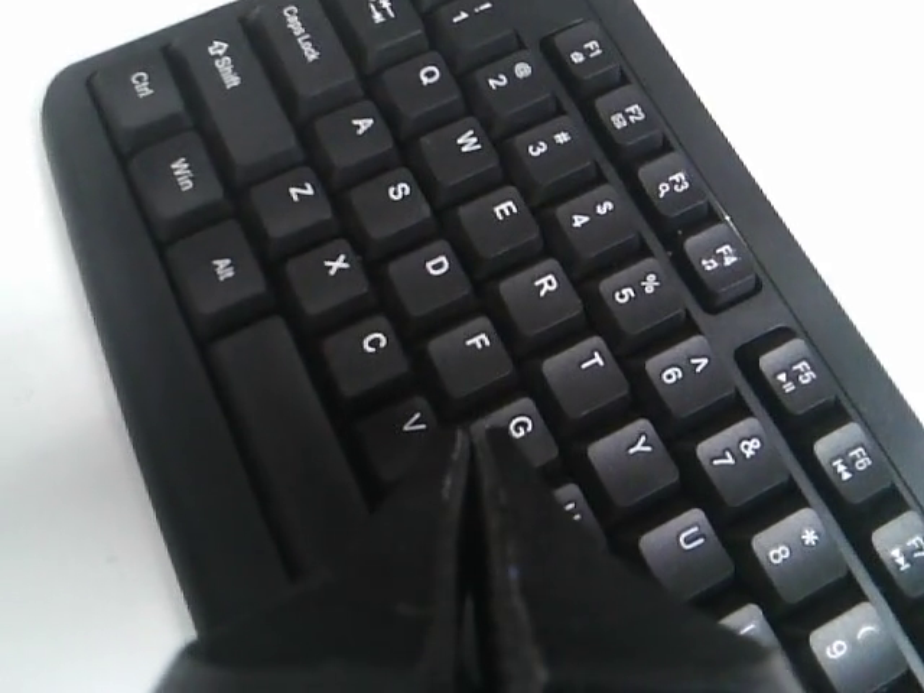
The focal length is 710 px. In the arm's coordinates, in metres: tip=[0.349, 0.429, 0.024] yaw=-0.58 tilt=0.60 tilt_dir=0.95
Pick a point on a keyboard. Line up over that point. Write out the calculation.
Keyboard: at (367, 224)
Spot straight below the gripper: (465, 514)
Gap right in the image ≈ -0.022 m
Gap up in the image ≈ 0.059 m
Image right, in the arm's axes = (cos(yaw), sin(yaw)) = (cos(-0.58), sin(-0.58)) = (0.836, -0.548)
Image up, in the arm's axes = (-sin(yaw), cos(yaw)) = (0.548, 0.836)
Move = gap right × image right + gap up × image up = -0.022 × (0.836, -0.548) + 0.059 × (0.548, 0.836) = (0.014, 0.061) m
Goal = tip + move = (0.349, 0.429) + (0.014, 0.061) = (0.363, 0.490) m
Length of the move = √(0.014² + 0.061²) = 0.063 m
Lined up before the move (within 0.02 m)? 0.063 ≥ 0.02, so no
